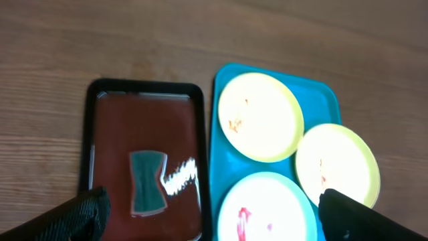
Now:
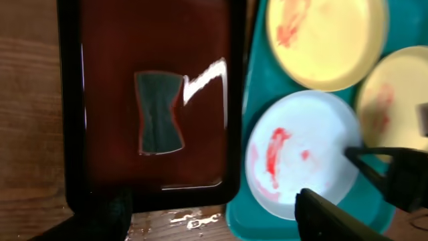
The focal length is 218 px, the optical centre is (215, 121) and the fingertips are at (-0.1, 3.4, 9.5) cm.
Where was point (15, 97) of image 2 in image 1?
[39, 178]
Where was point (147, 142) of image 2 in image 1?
[138, 203]
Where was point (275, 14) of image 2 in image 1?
[225, 112]
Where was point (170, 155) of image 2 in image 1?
[156, 216]
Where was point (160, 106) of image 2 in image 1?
[148, 174]
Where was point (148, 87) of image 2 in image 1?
[139, 160]
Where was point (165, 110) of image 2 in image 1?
[151, 178]
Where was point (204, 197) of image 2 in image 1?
out of view
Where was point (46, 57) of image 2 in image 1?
[67, 148]
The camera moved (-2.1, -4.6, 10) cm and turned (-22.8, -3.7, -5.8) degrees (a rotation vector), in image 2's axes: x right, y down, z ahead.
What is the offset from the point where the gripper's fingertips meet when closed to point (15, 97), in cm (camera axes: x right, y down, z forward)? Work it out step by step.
Match in image 1: (39, 178)
Lens distortion: small
Corrected for the turn = (39, 178) rotated by (22.8, 3.7, 5.8) degrees = (62, 73)
Parallax in x = 62 - 15 = 47 px
Pixels from centre = 62 - 215 = -153 px
Depth = (focal length * move right - pixels from centre * move ahead) / parallax = (218 * (-2.1) - (-153) * 10) / 47 = (-457.8 - (-1530)) / 47 = 1072.2 / 47 = 22.8 cm
Right of the camera ~ -21.2 cm
Down from the camera ~ -2.5 cm
Offset = (right, down, depth) - fingertips = (-21.2, -2.5, 22.8) - (-0.1, 3.4, 9.5) = (-21.1, -5.9, 13.3) cm
Is that point where the fingertips would close? no
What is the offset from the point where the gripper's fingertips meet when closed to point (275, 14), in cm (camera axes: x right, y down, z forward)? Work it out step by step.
Match in image 1: (225, 112)
Lens distortion: small
Corrected for the turn = (225, 112) rotated by (22.8, 3.7, 5.8) degrees = (247, 20)
Parallax in x = 247 - 275 = -28 px
Pixels from centre = 247 - 215 = 32 px
Depth = (focal length * move right - pixels from centre * move ahead) / parallax = (218 * (-2.1) - 32 * 10) / (-28) = (-457.8 - 320) / (-28) = -777.8 / (-28) = 27.8 cm
Right of the camera ~ 7.8 cm
Down from the camera ~ -13.7 cm
Offset = (right, down, depth) - fingertips = (7.8, -13.7, 27.8) - (-0.1, 3.4, 9.5) = (7.9, -17.1, 18.3) cm
Is that point where the fingertips would close? no
